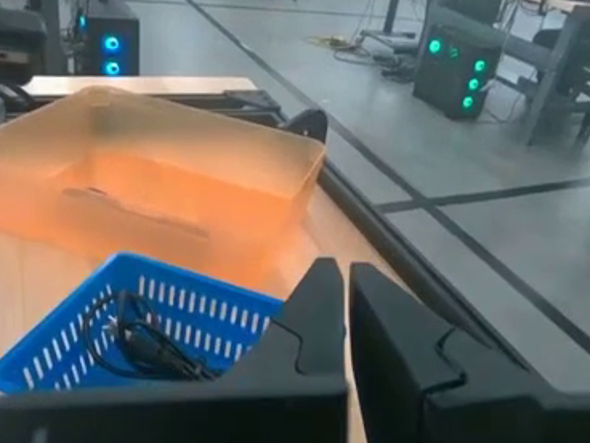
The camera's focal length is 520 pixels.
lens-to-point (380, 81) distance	12.1 feet.
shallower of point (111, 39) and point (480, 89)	Point (111, 39).
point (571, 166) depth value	9.4 feet.
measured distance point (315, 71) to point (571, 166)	5.8 feet.
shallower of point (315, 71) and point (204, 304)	Point (204, 304).
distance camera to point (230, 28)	13.9 feet.
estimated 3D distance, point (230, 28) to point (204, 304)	13.9 feet.
